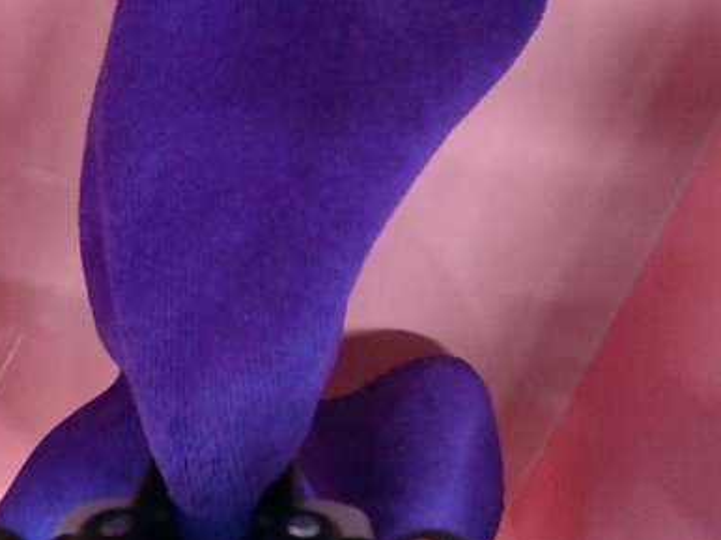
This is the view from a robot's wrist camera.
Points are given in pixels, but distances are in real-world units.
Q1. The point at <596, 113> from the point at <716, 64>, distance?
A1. 32 millimetres

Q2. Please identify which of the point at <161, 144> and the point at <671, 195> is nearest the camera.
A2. The point at <161, 144>

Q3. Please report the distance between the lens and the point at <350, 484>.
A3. 182 millimetres

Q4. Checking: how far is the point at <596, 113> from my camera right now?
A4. 200 millimetres

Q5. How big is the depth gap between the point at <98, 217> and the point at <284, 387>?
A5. 36 millimetres

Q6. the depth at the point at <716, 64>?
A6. 197 millimetres

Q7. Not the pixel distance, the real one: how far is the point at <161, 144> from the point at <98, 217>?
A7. 40 millimetres

